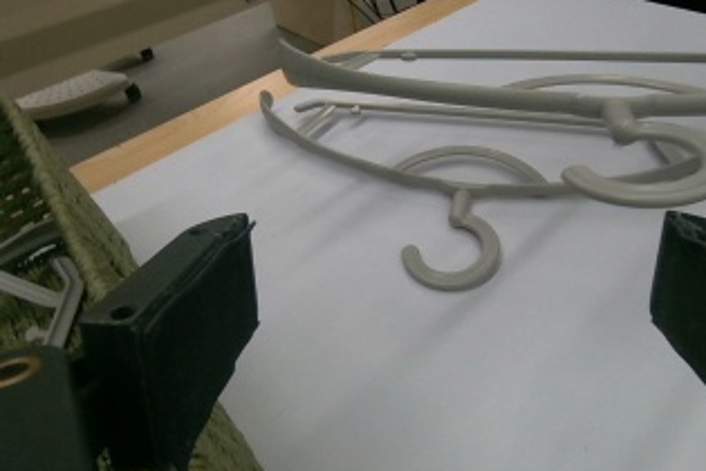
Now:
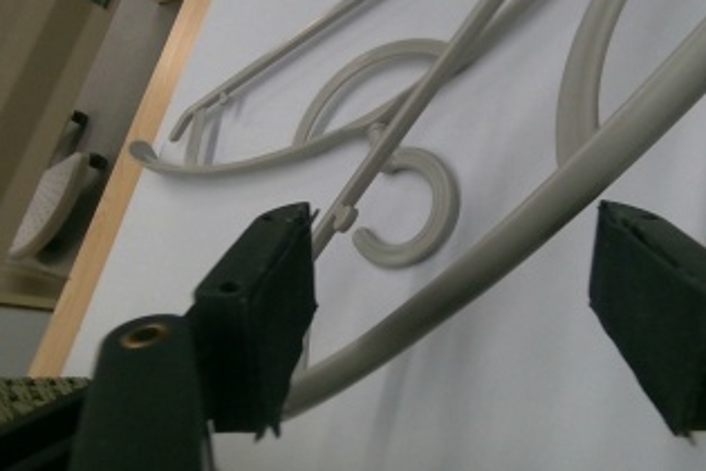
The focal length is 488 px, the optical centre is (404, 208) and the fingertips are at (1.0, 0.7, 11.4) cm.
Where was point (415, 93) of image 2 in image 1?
[501, 190]
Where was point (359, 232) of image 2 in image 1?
[410, 247]
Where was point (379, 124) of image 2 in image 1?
[467, 193]
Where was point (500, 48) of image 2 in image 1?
[562, 201]
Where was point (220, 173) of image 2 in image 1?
[319, 151]
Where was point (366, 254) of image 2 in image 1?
[407, 264]
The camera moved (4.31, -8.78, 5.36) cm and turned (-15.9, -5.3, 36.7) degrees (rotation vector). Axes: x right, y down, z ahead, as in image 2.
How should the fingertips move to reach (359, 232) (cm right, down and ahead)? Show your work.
In image 1: (410, 247)
Lens distortion: small
Corrected for the turn = (410, 247) rotated by (15.9, 5.3, -36.7) degrees = (433, 93)
Parallax in y = 93 - 232 = -139 px
Pixels from centre = 93 - 208 = -115 px
Depth = (focal length · move down - pixels from centre · move ahead) / parallax = (488 · (-8.78) - (-115) · 5.36) / (-139) = (-4284.64 - (-616.4)) / (-139) = -3668.24 / (-139) = 26.4 cm
Right of the camera = (x - centre x) · depth / focal length = (359 - 404) · 26.4 / 488 = -2.4 cm
Down from the camera = (y - centre y) · depth / focal length = (232 - 208) · 26.4 / 488 = 1.3 cm
From the fingertips = (right, down, depth) - fingertips = (-2.4, 1.3, 26.4) - (1.0, 0.7, 11.4) = (-3.4, 0.6, 15.0) cm
Between the fingers? no
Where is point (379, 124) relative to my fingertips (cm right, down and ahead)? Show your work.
In image 1: (467, 193)
Lens distortion: small
Corrected for the turn = (467, 193) rotated by (15.9, 5.3, -36.7) degrees = (448, 8)
Parallax in y = 8 - 124 = -116 px
Pixels from centre = 8 - 208 = -200 px
Depth = (focal length · move down - pixels from centre · move ahead) / parallax = (488 · (-8.78) - (-200) · 5.36) / (-116) = (-4284.64 - (-1072)) / (-116) = -3212.64 / (-116) = 27.7 cm
Right of the camera = (x - centre x) · depth / focal length = (379 - 404) · 27.7 / 488 = -1.4 cm
Down from the camera = (y - centre y) · depth / focal length = (124 - 208) · 27.7 / 488 = -4.8 cm
From the fingertips = (right, down, depth) - fingertips = (-1.4, -4.8, 27.7) - (1.0, 0.7, 11.4) = (-2.4, -5.5, 16.3) cm
Between the fingers? no
